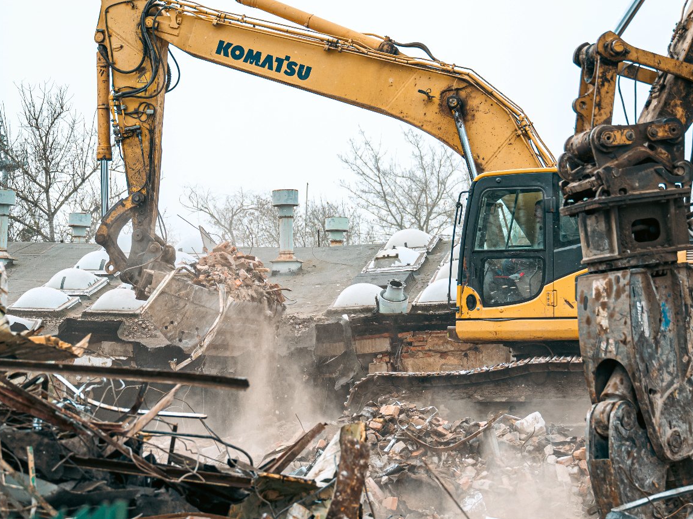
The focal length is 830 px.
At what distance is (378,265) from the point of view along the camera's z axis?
15.6m

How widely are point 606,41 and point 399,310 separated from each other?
7.40 m

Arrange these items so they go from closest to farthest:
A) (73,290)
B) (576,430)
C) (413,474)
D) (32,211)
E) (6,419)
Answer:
(6,419)
(413,474)
(576,430)
(73,290)
(32,211)

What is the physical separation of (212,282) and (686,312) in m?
6.32

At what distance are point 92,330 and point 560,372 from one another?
7654mm

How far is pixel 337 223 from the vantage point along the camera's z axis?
20048mm

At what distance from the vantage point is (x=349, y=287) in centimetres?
1283

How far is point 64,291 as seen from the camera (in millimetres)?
15256

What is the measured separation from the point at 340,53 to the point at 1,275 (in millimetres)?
5105

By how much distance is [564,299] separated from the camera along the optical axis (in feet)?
26.0

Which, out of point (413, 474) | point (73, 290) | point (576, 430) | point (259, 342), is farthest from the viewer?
point (73, 290)

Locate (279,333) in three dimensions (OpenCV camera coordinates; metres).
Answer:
(-0.88, 0.97, 10.85)

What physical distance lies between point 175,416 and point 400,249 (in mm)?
11787

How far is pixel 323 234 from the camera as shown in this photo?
35675 millimetres

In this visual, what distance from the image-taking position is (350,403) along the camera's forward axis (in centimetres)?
934

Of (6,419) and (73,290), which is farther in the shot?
(73,290)

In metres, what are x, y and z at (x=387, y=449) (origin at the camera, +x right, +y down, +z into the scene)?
(0.37, 1.70, 7.40)

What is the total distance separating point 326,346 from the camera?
1170cm

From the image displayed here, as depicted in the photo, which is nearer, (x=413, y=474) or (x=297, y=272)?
(x=413, y=474)

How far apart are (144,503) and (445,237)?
45.2 feet

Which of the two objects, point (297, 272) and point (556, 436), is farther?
point (297, 272)

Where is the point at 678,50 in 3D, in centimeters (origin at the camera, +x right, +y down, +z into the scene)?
(201, -126, 505)

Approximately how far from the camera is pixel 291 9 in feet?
28.9
